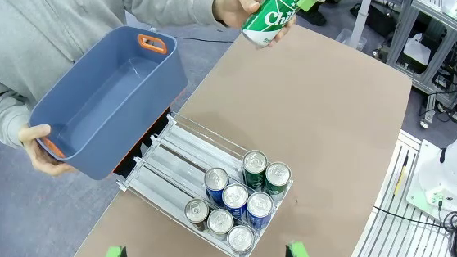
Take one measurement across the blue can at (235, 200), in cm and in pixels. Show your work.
Actual size: about 4.5 cm
Endpoints: (223, 199), (246, 202)
Size in the image = sqrt((246 - 223)^2 + (202 - 199)^2) = 23 px
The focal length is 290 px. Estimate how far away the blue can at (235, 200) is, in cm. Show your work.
Depth = focal length * actual size / size in the image = 290 * 4.5 / 23 = 56.7 cm
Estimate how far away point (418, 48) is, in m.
1.586
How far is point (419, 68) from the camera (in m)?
1.616
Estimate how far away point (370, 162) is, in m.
0.708
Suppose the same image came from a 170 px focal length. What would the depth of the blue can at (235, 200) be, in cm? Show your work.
Depth = focal length * actual size / size in the image = 170 * 4.5 / 23 = 33.3 cm
